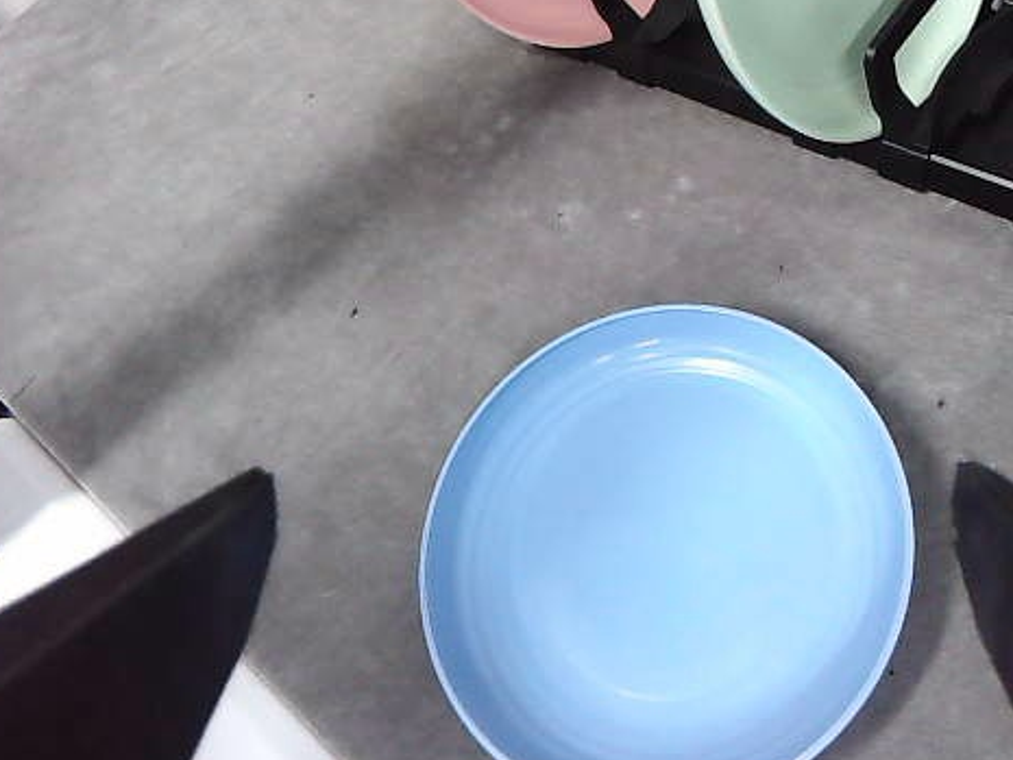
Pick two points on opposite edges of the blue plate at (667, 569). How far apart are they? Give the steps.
Real size ≈ 19.4 cm
Edge pixels: (423, 547), (911, 547)
Apparent size = 911 − 423 = 488 px
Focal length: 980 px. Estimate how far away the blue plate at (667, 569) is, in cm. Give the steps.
Depth = focal length × real size / apparent size = 980 × 19.4 / 488 = 39.0 cm
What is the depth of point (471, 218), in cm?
53.4
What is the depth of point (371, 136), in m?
0.592
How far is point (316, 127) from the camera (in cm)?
61.2
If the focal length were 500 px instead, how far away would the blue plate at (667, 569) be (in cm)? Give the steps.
Depth = focal length × real size / apparent size = 500 × 19.4 / 488 = 19.9 cm
